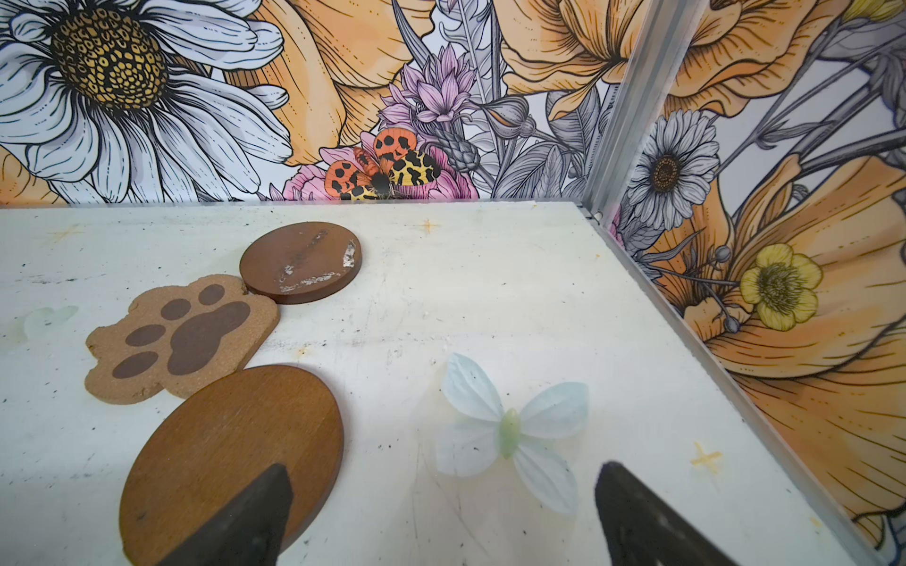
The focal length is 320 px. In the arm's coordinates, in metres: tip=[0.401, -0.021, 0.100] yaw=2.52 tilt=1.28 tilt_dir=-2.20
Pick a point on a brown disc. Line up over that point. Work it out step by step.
Brown disc: pixel (262, 417)
Going straight down, the gripper lands at: (434, 555)
Error right in the image ≈ -0.108 m
Error up in the image ≈ 0.064 m
Image right, in the arm's axes = (cos(yaw), sin(yaw)) = (cos(2.52), sin(2.52)) = (-0.813, 0.582)
Image up, in the arm's axes = (-sin(yaw), cos(yaw)) = (-0.582, -0.813)
Move = error right × image right + error up × image up = -0.108 × (-0.813, 0.582) + 0.064 × (-0.582, -0.813) = (0.051, -0.115) m
New position = tip + move = (0.401, -0.021) + (0.051, -0.115) = (0.452, -0.136) m
Length of the move = √(0.051² + (-0.115)²) = 0.126 m
Lined up to begin with (within 0.02 m)? 0.126 ≥ 0.02, so no
